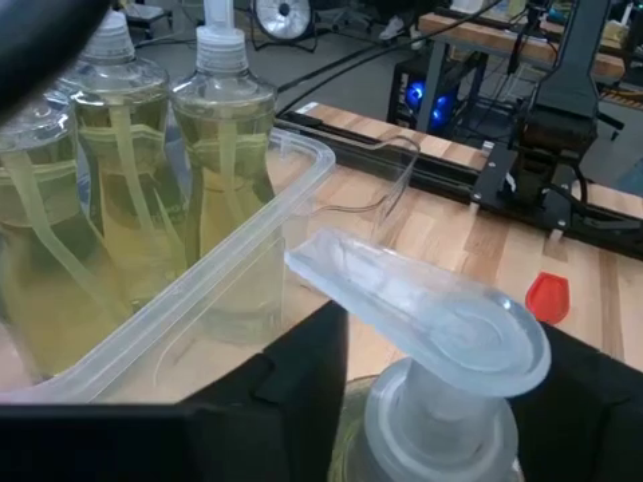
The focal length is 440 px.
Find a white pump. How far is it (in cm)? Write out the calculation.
Pixel: (221, 52)
Edges: (197, 36), (243, 36)
Size in pixels = 243 − 197 = 46 px
Actual size ≈ 2.5 cm
Distance from the camera = focal length × actual size ÷ size in pixels = 440 × 2.5 ÷ 46 = 23.9 cm
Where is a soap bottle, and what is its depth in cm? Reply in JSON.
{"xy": [426, 422], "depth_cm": 8.8}
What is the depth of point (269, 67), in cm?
354.5
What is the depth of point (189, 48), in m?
3.655
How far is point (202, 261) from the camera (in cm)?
21.0
